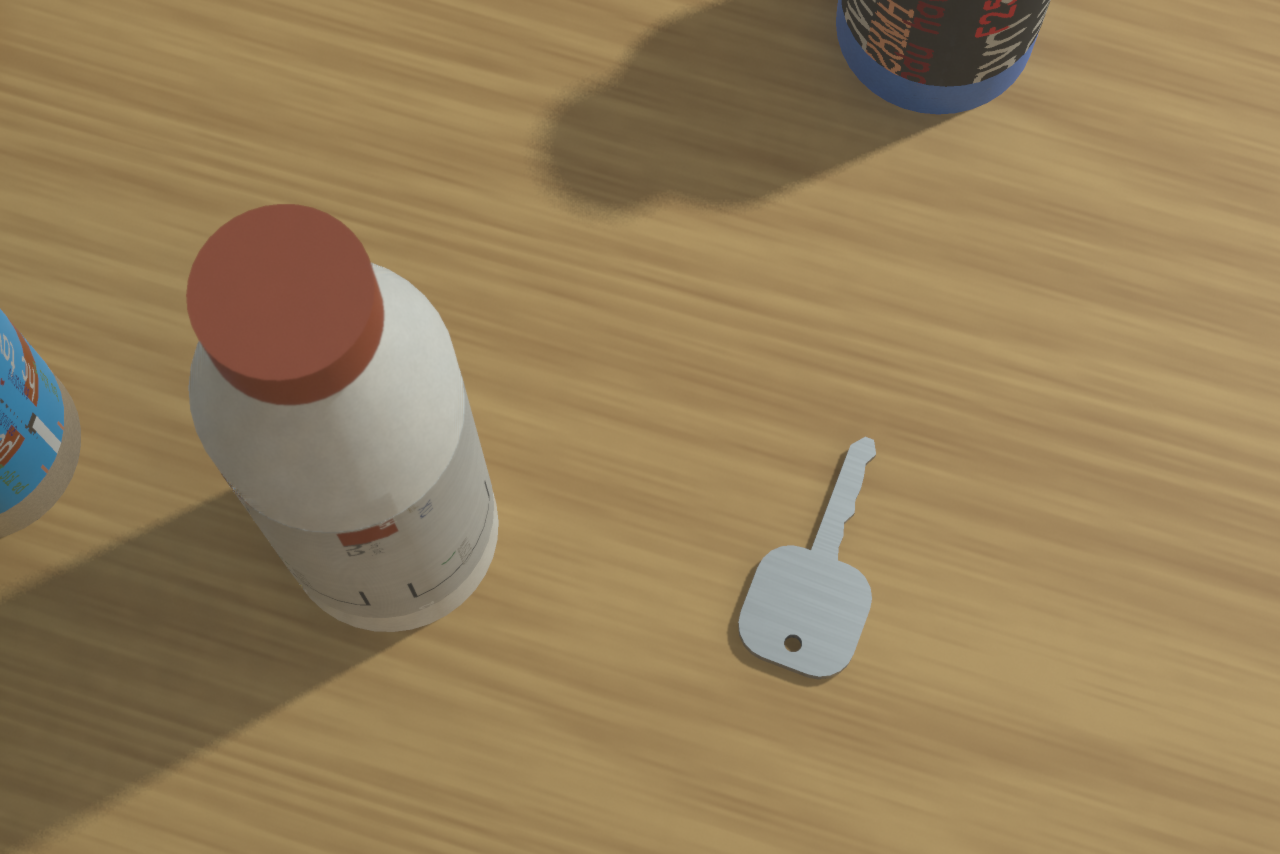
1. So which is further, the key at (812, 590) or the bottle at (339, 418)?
key
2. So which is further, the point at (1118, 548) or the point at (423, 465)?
point at (1118, 548)
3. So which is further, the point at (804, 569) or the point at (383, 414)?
point at (804, 569)
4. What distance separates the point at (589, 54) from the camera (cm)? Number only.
52.0
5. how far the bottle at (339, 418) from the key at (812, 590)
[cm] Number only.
15.1
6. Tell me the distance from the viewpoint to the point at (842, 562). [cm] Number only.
47.8
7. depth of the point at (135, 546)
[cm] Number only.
48.5
